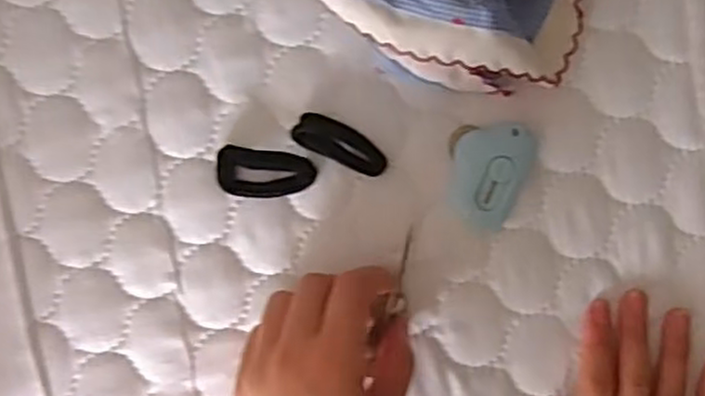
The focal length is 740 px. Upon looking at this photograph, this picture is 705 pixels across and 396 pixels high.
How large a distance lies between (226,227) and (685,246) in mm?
233

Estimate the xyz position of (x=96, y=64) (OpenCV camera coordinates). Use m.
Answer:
(-0.127, -0.066, 0.373)

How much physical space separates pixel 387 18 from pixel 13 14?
7.57 inches

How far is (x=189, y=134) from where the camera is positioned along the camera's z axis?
373 mm

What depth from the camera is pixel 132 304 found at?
14.82 inches

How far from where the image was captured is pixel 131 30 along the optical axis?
14.71 inches

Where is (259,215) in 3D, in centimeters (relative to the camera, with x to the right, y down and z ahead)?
(-4.7, 0.9, 37.2)

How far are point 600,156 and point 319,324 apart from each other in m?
0.164

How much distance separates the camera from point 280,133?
0.368 m

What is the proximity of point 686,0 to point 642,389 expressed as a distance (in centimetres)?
19.3

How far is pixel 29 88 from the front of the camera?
0.377 m

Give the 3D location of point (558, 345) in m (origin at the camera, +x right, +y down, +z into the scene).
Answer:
(0.106, 0.075, 0.371)

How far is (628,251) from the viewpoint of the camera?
1.210ft

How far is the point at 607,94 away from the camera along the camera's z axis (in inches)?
14.40

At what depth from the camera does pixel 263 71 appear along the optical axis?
0.371 metres

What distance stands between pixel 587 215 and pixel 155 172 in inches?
8.62

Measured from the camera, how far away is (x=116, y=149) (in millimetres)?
375

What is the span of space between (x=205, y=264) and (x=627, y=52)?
0.236 m
